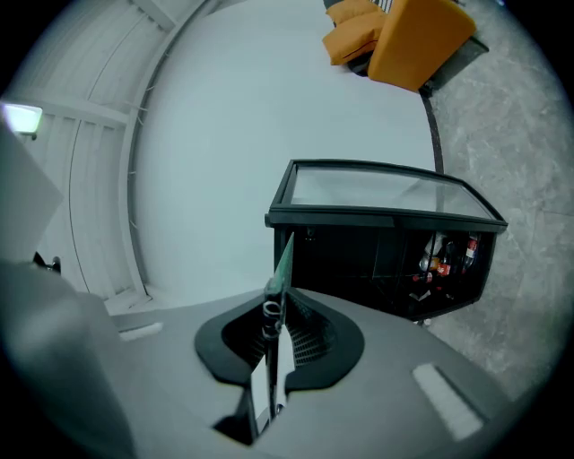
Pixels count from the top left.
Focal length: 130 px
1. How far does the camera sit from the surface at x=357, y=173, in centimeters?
51.5 centimeters
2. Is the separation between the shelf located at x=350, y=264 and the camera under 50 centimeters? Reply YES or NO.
NO
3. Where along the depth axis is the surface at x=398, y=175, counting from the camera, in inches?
19.1 inches
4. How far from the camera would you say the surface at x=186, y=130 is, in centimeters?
75.0 centimeters
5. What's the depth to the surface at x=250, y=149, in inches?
27.9 inches
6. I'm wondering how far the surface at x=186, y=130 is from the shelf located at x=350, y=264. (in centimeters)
140.3 centimeters
